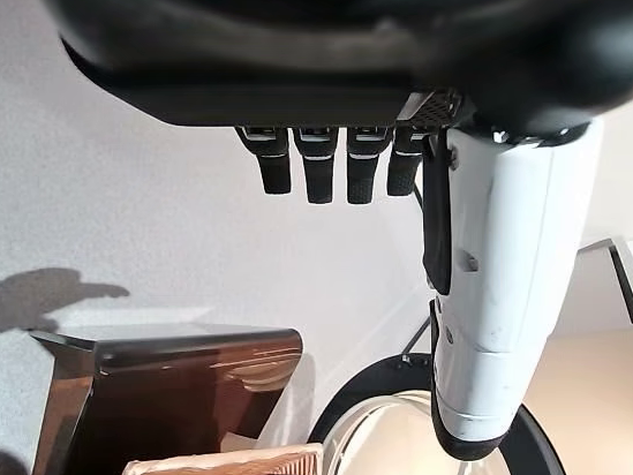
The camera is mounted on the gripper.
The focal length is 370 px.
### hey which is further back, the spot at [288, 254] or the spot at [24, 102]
the spot at [288, 254]

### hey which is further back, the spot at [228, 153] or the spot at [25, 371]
the spot at [228, 153]

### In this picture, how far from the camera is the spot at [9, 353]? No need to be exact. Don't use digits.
six hundred thirty-four millimetres

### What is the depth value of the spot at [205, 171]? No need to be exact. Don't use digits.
nine hundred sixty-nine millimetres

